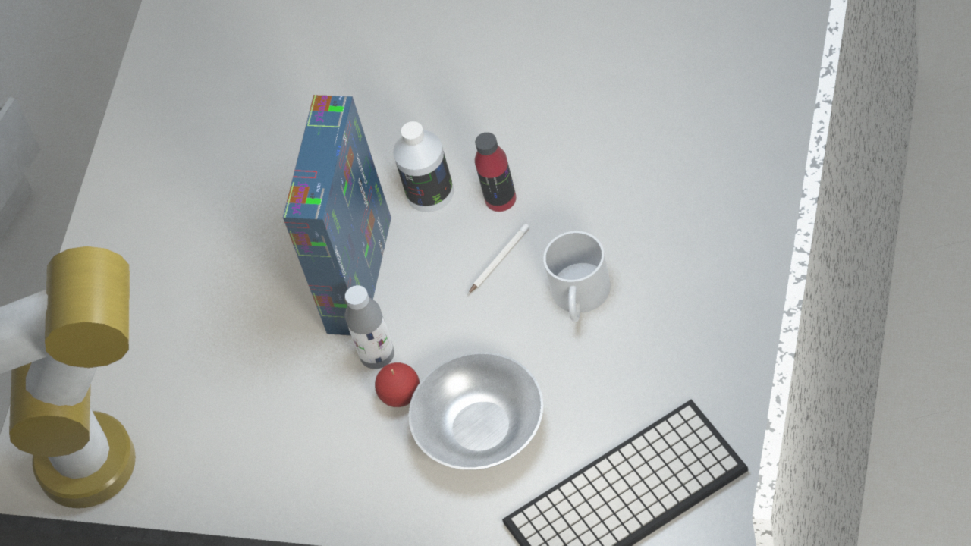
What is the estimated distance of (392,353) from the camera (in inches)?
144.35

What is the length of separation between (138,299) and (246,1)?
0.545m

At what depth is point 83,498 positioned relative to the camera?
3590mm

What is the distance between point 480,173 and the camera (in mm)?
3715

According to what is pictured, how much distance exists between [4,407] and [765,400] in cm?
151.5

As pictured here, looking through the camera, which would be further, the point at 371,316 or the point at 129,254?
the point at 129,254

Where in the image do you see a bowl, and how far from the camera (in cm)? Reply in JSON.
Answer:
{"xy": [476, 410], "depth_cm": 360.1}

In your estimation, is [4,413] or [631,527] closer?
[631,527]

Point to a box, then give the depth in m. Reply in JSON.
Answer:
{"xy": [336, 208], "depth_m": 3.524}

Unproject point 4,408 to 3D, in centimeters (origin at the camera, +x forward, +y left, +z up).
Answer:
(449.2, 80.9, -22.8)

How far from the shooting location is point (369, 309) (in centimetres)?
357.1

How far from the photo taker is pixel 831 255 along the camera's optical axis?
3.433 metres

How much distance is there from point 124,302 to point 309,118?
40.4 cm

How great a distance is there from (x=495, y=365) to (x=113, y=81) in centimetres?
150.4

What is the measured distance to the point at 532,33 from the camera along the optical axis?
155.59 inches

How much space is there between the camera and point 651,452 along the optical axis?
11.510 ft

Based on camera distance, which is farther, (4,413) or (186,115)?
(4,413)

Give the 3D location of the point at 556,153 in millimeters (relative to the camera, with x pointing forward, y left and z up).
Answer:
(3823, -101, 171)

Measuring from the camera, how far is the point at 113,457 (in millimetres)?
3611
